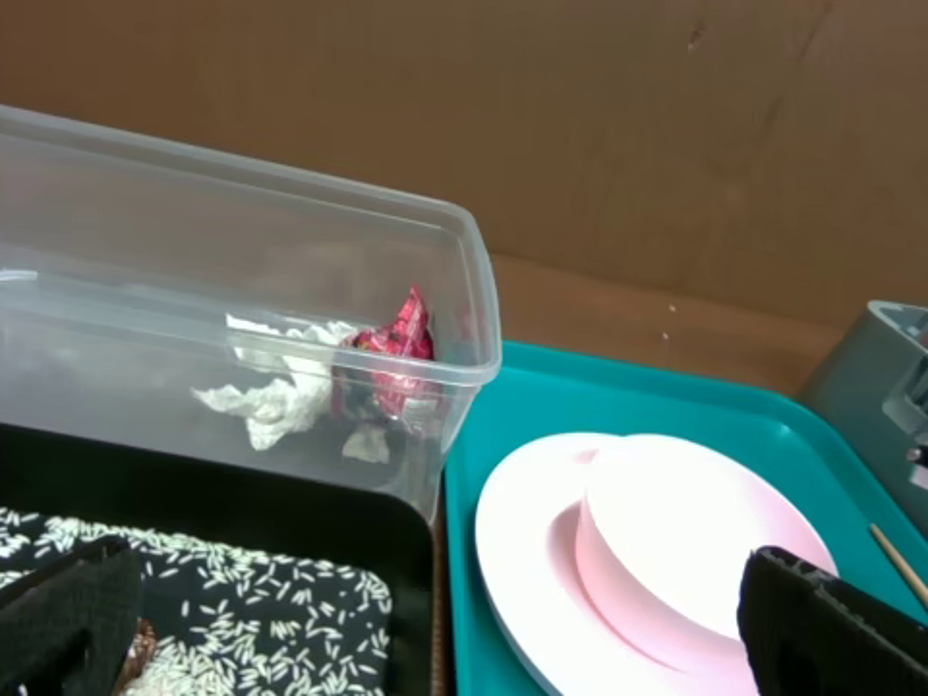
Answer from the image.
the small white bowl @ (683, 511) approach depth from the jaw tips - 17.1 centimeters
left or right from the gripper to the small white bowl - right
